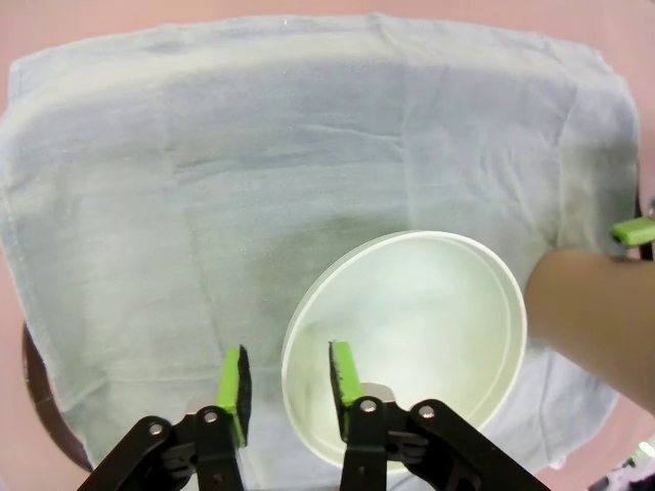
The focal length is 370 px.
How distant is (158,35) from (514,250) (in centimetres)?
23.4

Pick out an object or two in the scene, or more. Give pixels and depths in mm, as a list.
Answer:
- brown cup [590, 316]: 159 mm
- mint bowl [410, 338]: 179 mm

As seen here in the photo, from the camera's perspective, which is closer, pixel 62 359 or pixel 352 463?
pixel 352 463

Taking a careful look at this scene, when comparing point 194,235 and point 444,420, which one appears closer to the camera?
point 444,420

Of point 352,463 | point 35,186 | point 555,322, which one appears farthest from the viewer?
point 555,322

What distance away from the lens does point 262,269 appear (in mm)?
181

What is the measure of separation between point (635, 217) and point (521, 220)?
11.7 centimetres

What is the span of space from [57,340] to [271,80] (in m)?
0.17

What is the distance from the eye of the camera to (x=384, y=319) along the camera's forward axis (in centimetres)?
17.4

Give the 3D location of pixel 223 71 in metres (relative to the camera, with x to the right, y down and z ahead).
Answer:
(-0.043, -0.081, 0.148)

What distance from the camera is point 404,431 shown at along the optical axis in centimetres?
9.4

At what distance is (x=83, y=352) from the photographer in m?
0.17

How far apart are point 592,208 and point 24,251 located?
34.2 cm

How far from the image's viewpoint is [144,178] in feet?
0.53

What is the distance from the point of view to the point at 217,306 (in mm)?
180

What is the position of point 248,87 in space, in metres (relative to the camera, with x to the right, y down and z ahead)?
(-0.032, -0.074, 0.153)

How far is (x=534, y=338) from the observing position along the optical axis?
0.718ft

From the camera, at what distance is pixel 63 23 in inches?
5.53
